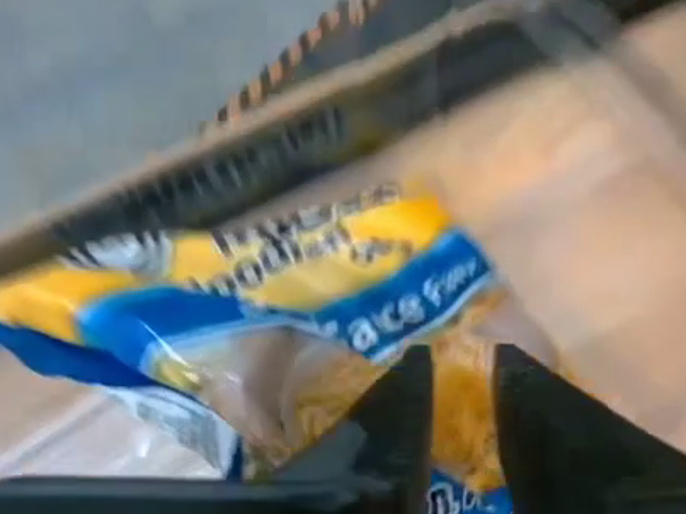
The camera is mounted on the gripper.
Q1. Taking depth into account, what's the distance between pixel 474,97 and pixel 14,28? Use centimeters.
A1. Approx. 20.6 centimeters

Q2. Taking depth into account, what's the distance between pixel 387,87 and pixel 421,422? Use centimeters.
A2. Approx. 15.7 centimeters

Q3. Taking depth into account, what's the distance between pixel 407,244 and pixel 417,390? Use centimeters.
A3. Approx. 6.8 centimeters

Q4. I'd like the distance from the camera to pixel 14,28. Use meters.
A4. Approx. 0.263 meters

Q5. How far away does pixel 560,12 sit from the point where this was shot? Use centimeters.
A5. Approx. 20.6 centimeters

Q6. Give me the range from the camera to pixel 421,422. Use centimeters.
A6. Approx. 7.3 centimeters

